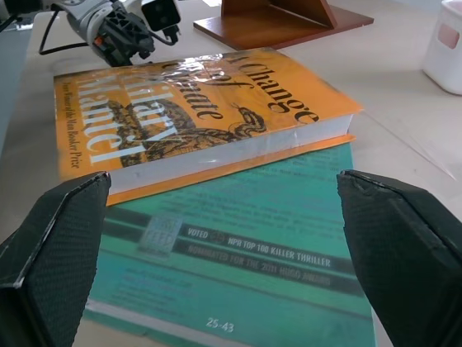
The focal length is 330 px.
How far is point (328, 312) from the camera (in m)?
0.180
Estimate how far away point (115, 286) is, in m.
0.197
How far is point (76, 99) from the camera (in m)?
0.318
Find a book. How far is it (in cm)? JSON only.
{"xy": [167, 125], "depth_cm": 27.4}
